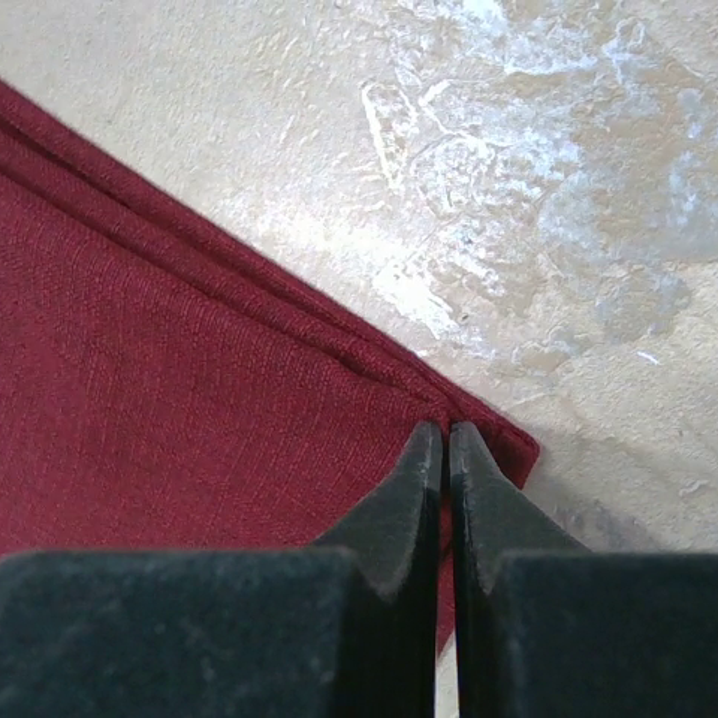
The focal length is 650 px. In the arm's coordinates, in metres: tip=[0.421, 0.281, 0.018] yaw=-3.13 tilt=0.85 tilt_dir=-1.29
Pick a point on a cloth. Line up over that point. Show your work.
Cloth: pixel (94, 388)
Spot straight below the gripper: (452, 432)
Offset right in the image: about -0.102 m
Offset up in the image: about 0.008 m
Image right, in the arm's axes = (cos(yaw), sin(yaw)) = (cos(-3.13), sin(-3.13)) = (-1.000, -0.012)
Image up, in the arm's axes = (-sin(yaw), cos(yaw)) = (0.012, -1.000)
Move = offset right * image right + offset up * image up = -0.102 * (-1.000, -0.012) + 0.008 * (0.012, -1.000) = (0.102, -0.007) m
Target = tip + move = (0.421, 0.281) + (0.102, -0.007) = (0.523, 0.274) m
Distance to move = sqrt(0.102^2 + (-0.007)^2) = 0.102 m
Lined up before moving (within 0.02 m)? 0.102 >= 0.02, so no
